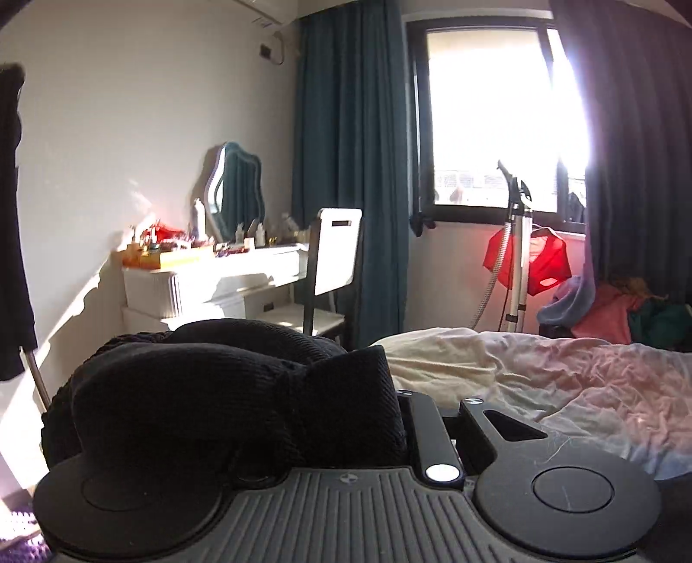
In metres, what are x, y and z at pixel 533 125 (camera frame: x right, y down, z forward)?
(1.124, -1.071, 1.526)

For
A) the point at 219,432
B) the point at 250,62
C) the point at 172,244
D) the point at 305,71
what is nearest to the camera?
the point at 219,432

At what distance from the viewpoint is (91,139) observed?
97.1 cm

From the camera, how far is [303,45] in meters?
1.941

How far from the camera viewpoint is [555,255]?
1.233 meters

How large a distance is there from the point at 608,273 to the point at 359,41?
2.138m

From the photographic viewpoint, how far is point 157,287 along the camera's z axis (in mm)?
1039

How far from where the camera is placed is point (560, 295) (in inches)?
51.65

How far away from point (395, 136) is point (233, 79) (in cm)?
106.7

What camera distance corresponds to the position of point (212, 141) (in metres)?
1.537

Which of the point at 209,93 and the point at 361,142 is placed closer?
the point at 209,93

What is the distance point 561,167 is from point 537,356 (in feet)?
5.126

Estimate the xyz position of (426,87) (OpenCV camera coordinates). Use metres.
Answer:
(0.518, -1.413, 1.769)

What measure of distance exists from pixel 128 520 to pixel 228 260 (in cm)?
124.3

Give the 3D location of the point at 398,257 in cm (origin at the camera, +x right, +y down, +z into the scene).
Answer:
(30.4, -26.9, 193.6)

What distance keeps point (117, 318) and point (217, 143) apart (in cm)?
107.0

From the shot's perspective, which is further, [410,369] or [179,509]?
[410,369]

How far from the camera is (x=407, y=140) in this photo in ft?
5.810

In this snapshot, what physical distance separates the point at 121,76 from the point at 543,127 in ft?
7.600

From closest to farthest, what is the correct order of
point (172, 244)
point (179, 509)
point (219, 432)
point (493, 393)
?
1. point (179, 509)
2. point (219, 432)
3. point (493, 393)
4. point (172, 244)

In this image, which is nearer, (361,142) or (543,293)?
(543,293)

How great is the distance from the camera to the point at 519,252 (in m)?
1.155

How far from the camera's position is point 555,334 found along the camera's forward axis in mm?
1246
